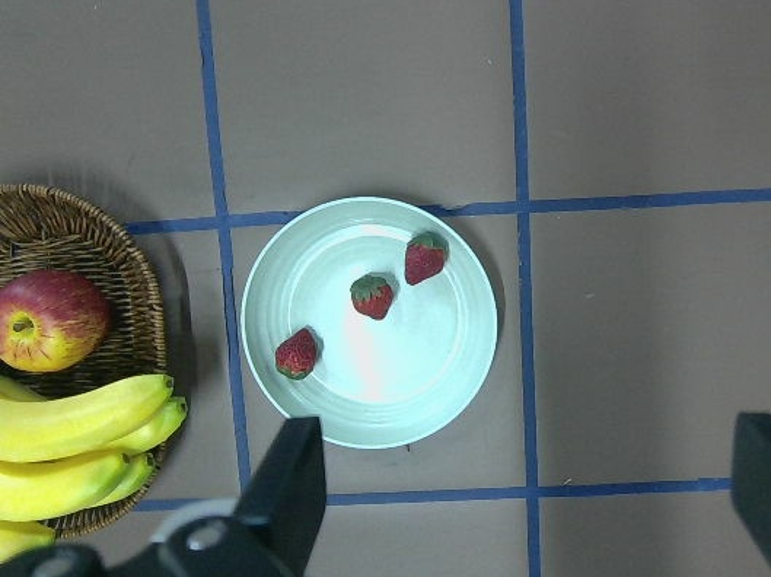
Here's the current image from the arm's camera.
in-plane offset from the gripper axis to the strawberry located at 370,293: left by 10.0 cm, then down by 5.7 cm
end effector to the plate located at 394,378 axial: 36.8 cm
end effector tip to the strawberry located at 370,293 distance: 36.6 cm
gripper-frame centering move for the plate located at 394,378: left by 8.7 cm, then down by 13.3 cm
